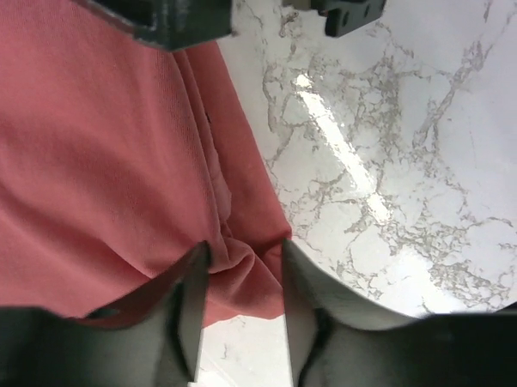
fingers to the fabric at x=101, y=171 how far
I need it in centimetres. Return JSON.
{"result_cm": 7.5}
